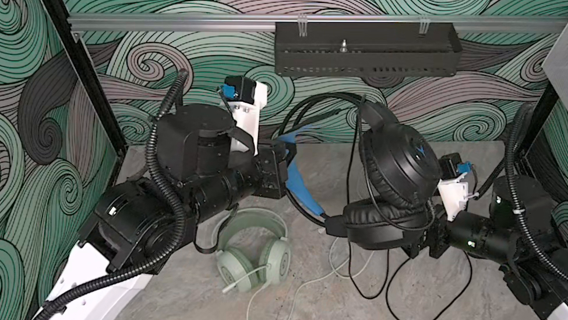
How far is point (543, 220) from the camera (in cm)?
52.6
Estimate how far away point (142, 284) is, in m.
0.41
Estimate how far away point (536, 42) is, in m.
1.04
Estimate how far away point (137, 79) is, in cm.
112.5
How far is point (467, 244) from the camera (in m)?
0.61
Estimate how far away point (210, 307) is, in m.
0.92
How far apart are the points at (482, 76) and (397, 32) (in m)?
0.31
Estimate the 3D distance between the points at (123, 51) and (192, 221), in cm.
81.4
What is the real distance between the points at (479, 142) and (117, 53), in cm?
104.0
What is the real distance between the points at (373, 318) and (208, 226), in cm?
44.6
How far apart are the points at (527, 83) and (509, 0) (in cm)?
26.6
